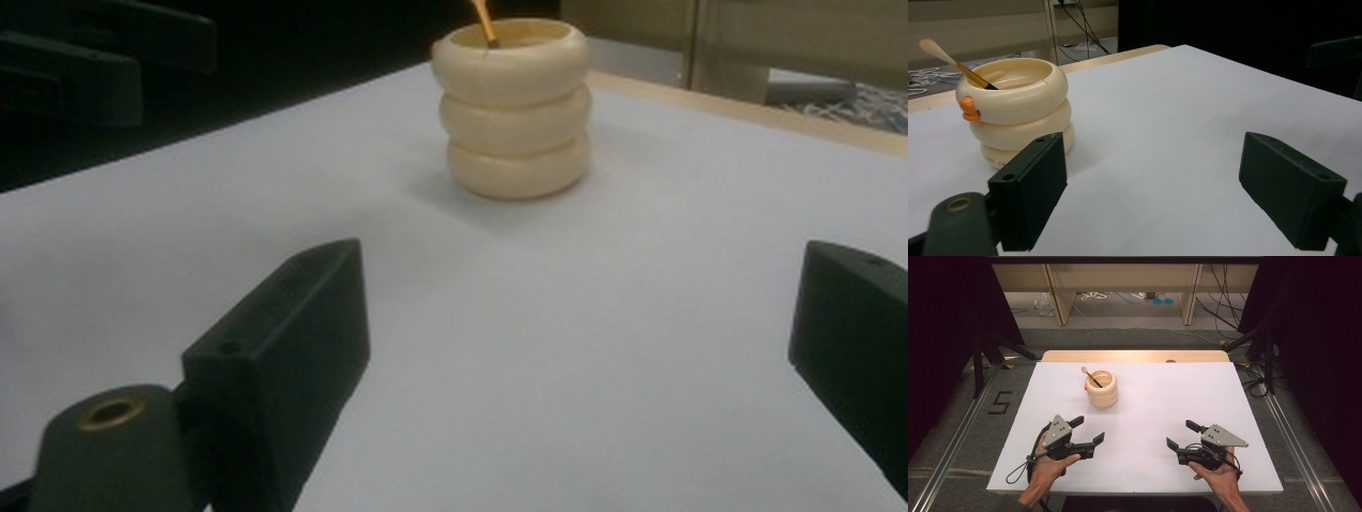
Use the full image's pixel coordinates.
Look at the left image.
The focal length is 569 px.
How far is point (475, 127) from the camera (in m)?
0.35
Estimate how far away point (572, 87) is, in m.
0.34
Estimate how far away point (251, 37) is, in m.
0.71
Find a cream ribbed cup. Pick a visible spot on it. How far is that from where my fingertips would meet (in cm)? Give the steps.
Where the fingertips would meet: pixel (571, 263), depth ~ 11.2 cm
Cream ribbed cup: pixel (513, 108), depth ~ 34.1 cm
Forward = object depth - fingertip depth = 34.1 - 11.2 = 22.9 cm
Right of the fingertips ~ -1.7 cm
Down from the fingertips ~ -7.9 cm
Distance = sqrt(forward**2 + right**2 + down**2) = sqrt(22.9**2 + (-1.7)**2 + (-7.9)**2) = 24.3 cm
